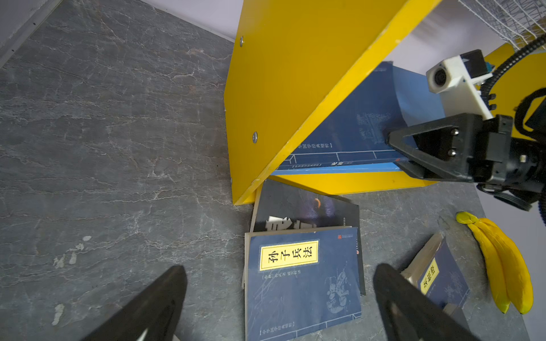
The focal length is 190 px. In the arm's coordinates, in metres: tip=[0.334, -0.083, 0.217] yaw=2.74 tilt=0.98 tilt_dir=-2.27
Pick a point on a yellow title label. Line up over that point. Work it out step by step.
Yellow title label: pixel (298, 253)
Going straight down, the gripper lands at: (215, 273)
Offset right in the picture ≈ 0.110 m
Offset up in the picture ≈ 0.022 m
Picture right, in the arm's axes = (cos(yaw), sin(yaw)) = (cos(2.74), sin(2.74)) = (-0.920, 0.391)
Picture up, in the arm's axes = (-sin(yaw), cos(yaw)) = (-0.391, -0.920)
Move = offset right × picture right + offset up × picture up = 0.110 × (-0.920, 0.391) + 0.022 × (-0.391, -0.920) = (-0.110, 0.023) m
New position = tip + move = (0.334, -0.083) + (-0.110, 0.023) = (0.224, -0.060) m
Length of the move = √((-0.110)² + 0.023²) = 0.112 m
Lined up before moving (within 0.02 m)? 0.112 ≥ 0.02, so no
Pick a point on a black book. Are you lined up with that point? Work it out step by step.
Black book: pixel (289, 207)
Going straight down, the gripper lands at: (215, 273)
Offset right in the picture ≈ 0.101 m
Offset up in the picture ≈ 0.086 m
Picture right, in the arm's axes = (cos(yaw), sin(yaw)) = (cos(2.74), sin(2.74)) = (-0.920, 0.391)
Picture up, in the arm's axes = (-sin(yaw), cos(yaw)) = (-0.391, -0.920)
Move = offset right × picture right + offset up × picture up = 0.101 × (-0.920, 0.391) + 0.086 × (-0.391, -0.920) = (-0.127, -0.040) m
New position = tip + move = (0.334, -0.083) + (-0.127, -0.040) = (0.207, -0.123) m
Length of the move = √((-0.127)² + (-0.040)²) = 0.133 m
Lined up (within 0.02 m)? 0.133 ≥ 0.02, so no
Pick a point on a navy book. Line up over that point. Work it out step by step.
Navy book: pixel (302, 291)
Going straight down, the gripper lands at: (215, 273)
Offset right in the picture ≈ 0.121 m
Offset up in the picture ≈ -0.025 m
Picture right, in the arm's axes = (cos(yaw), sin(yaw)) = (cos(2.74), sin(2.74)) = (-0.920, 0.391)
Picture up, in the arm's axes = (-sin(yaw), cos(yaw)) = (-0.391, -0.920)
Move = offset right × picture right + offset up × picture up = 0.121 × (-0.920, 0.391) + (-0.025) × (-0.391, -0.920) = (-0.102, 0.070) m
New position = tip + move = (0.334, -0.083) + (-0.102, 0.070) = (0.232, -0.013) m
Length of the move = √((-0.102)² + 0.070²) = 0.124 m
Lined up before moving (within 0.02 m)? 0.124 ≥ 0.02, so no
